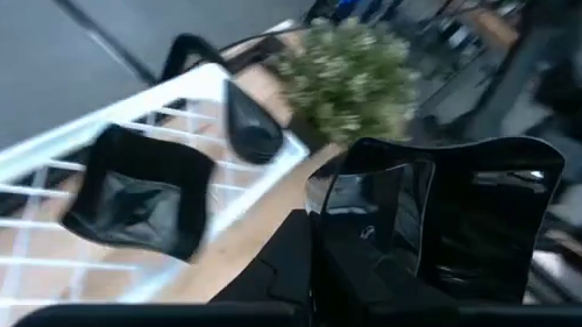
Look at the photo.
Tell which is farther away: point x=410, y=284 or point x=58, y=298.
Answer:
When point x=410, y=284 and point x=58, y=298 are compared by camera distance, the farther is point x=58, y=298.
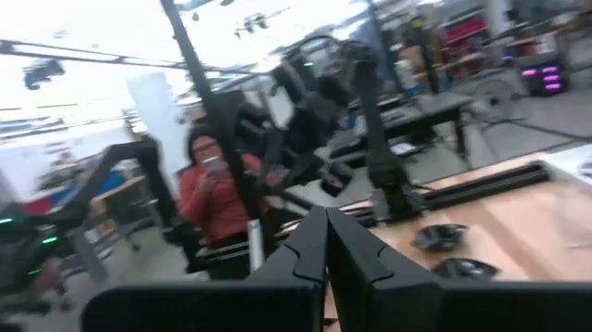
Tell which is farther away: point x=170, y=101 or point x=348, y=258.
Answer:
When point x=170, y=101 and point x=348, y=258 are compared by camera distance, the farther is point x=170, y=101.
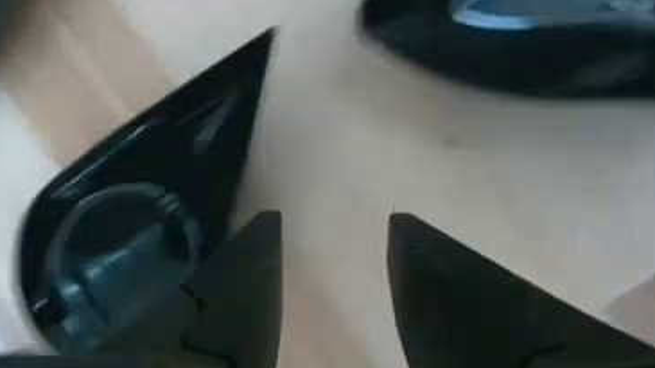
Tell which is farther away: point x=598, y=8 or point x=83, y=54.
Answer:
When point x=598, y=8 and point x=83, y=54 are compared by camera distance, the farther is point x=83, y=54.
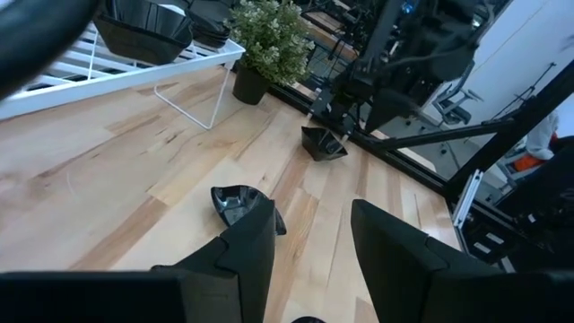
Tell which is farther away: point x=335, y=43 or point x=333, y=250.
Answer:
When point x=335, y=43 and point x=333, y=250 are compared by camera distance, the farther is point x=335, y=43.
